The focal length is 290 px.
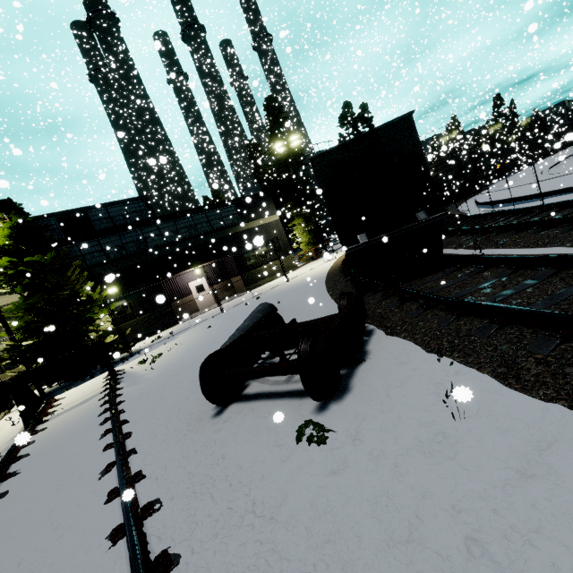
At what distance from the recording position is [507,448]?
2.44 metres

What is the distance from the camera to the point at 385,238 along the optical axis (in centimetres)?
714

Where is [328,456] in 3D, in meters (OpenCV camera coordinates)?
(0.45, 1.85, 3.12)

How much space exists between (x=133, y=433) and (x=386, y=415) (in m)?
4.54

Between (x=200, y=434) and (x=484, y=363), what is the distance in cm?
419

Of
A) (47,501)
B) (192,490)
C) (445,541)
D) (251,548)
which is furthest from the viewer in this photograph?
(47,501)

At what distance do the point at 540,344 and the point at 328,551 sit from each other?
3207 millimetres

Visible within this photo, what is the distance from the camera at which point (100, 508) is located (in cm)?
355

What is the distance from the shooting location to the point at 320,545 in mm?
2260

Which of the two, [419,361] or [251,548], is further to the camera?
[419,361]

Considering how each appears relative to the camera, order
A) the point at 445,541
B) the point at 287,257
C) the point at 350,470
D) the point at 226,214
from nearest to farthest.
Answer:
1. the point at 445,541
2. the point at 350,470
3. the point at 226,214
4. the point at 287,257

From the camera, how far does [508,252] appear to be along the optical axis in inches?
303

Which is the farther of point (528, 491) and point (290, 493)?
point (290, 493)

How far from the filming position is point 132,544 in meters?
2.57

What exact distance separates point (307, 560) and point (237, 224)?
78.2ft

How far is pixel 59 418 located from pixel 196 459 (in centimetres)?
701

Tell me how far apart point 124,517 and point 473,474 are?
3370 millimetres

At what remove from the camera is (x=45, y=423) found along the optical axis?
8.24 meters

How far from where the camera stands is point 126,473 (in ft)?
13.0

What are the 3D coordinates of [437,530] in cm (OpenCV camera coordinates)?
(109, 176, 206)

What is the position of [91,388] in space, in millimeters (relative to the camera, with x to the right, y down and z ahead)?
(-7190, 3752, 10578)

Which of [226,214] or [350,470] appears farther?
[226,214]

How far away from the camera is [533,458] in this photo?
2.28 meters
